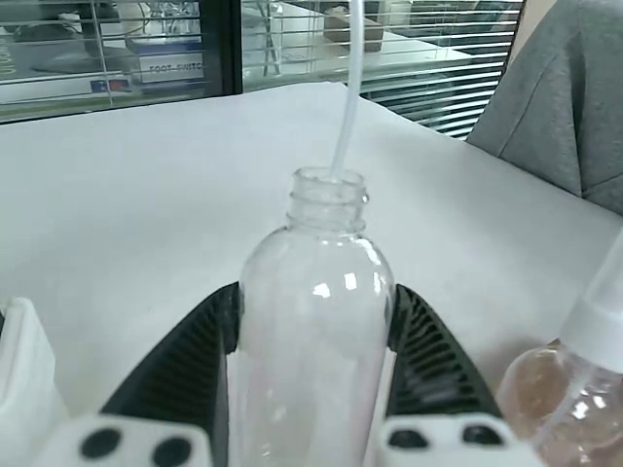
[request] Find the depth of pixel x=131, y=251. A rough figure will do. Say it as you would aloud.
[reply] Three hundred thirty-five millimetres
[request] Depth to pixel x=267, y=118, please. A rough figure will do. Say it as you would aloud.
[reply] Five hundred eighty-one millimetres
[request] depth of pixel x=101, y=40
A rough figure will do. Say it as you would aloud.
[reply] Seven hundred nineteen millimetres
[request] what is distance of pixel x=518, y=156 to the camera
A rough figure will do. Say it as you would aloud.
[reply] Four hundred eighty-four millimetres
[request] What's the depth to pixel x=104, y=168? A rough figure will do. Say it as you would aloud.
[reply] Four hundred thirty-eight millimetres
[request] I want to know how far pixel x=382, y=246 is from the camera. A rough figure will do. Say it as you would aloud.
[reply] Three hundred sixty-two millimetres
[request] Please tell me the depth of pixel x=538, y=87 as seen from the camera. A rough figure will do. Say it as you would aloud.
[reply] Four hundred eight millimetres
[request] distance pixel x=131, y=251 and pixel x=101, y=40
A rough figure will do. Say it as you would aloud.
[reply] Five hundred forty-nine millimetres
